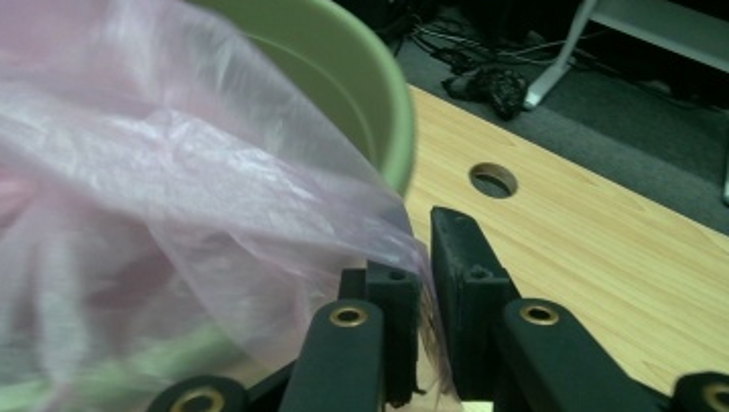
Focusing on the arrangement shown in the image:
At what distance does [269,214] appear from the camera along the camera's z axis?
4.09 inches

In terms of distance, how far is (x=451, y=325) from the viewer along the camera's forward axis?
0.076 meters

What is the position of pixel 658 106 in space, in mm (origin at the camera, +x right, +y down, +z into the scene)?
(1197, -404, 1738)

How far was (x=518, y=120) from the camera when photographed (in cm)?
156.7

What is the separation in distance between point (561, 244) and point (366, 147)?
0.867 ft

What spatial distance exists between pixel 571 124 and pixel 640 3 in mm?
494

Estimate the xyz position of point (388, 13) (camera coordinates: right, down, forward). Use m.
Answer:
(0.095, -0.736, 1.690)

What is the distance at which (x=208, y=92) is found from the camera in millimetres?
147

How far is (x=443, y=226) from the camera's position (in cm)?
9.3

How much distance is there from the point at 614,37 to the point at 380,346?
84.74 inches

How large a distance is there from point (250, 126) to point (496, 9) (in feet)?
5.682

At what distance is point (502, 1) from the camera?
5.190ft

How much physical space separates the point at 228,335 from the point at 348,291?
32mm

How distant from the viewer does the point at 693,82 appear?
1737 millimetres

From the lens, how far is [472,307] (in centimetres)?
7.3

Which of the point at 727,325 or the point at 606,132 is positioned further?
the point at 606,132

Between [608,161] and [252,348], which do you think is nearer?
[252,348]

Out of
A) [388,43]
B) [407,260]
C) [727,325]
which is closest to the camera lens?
[407,260]

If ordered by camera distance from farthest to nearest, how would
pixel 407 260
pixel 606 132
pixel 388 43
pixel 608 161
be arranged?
pixel 388 43 > pixel 606 132 > pixel 608 161 > pixel 407 260

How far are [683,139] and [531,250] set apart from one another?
1.655 meters

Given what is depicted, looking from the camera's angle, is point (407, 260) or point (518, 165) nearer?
point (407, 260)

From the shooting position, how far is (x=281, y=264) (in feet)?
0.338

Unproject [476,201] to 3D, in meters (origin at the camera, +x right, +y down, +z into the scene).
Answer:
(0.104, -0.004, 0.407)
